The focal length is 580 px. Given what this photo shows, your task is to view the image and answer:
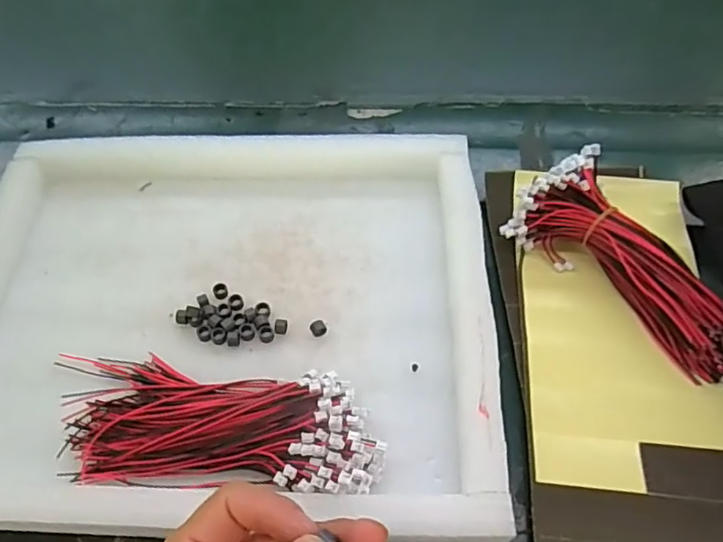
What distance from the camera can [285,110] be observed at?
1.721ft

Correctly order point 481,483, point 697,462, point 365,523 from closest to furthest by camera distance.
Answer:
point 365,523 < point 481,483 < point 697,462

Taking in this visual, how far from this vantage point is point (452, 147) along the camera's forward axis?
1.440 ft

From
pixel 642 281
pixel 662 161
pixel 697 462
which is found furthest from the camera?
pixel 662 161

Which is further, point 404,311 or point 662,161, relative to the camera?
point 662,161

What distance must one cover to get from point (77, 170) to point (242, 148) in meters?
0.131

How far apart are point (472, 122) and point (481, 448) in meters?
0.297

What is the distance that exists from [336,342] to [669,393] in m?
0.209

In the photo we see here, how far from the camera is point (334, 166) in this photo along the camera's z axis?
456mm

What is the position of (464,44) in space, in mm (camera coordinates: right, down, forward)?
(128, -286, 759)

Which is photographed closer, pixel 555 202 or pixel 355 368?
pixel 355 368

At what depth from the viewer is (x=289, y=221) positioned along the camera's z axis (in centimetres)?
43.6

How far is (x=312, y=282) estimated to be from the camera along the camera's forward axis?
0.407m

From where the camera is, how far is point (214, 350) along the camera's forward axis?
374 mm

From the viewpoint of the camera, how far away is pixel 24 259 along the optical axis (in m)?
0.398

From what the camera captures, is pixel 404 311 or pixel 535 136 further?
pixel 535 136

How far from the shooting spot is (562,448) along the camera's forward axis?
1.141 ft

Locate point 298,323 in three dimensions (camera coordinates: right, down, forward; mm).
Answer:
(-43, 36, 385)

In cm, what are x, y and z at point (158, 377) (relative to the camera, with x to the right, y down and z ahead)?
(-12.8, 6.7, 35.1)

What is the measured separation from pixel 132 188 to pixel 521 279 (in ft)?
0.995

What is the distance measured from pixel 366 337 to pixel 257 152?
18.0 cm

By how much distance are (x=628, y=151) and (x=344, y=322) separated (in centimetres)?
29.5

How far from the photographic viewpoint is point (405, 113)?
52.4 cm
